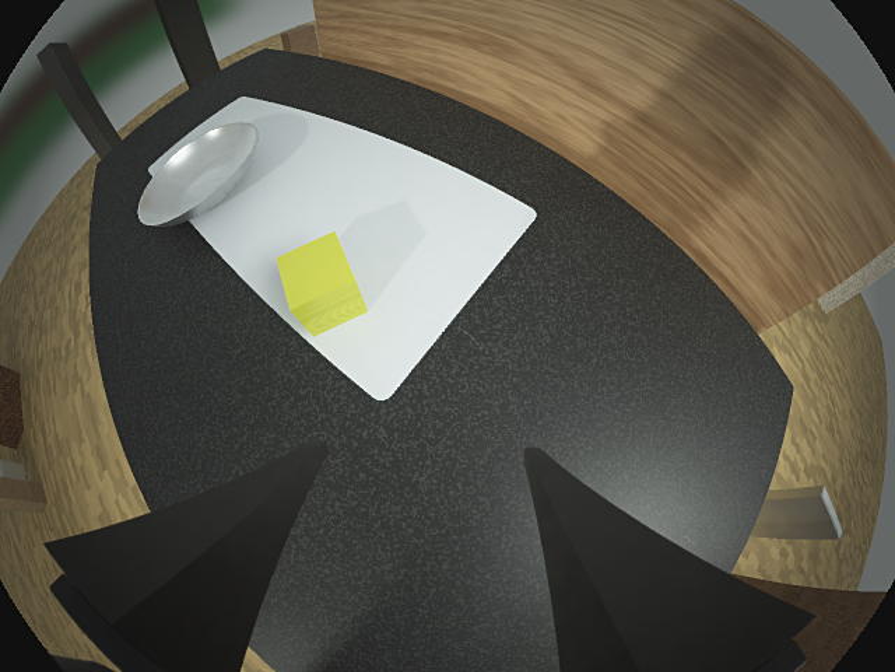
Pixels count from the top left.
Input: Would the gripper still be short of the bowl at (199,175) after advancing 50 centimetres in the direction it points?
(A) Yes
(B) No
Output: B
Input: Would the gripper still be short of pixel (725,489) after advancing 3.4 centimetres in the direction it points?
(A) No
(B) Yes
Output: B
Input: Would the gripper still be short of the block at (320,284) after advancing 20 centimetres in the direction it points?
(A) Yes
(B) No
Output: B
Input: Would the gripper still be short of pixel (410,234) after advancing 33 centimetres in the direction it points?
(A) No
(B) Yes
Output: A
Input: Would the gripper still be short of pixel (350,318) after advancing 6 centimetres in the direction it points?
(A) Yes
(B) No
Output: A
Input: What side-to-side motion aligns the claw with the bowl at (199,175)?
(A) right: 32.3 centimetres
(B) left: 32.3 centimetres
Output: B
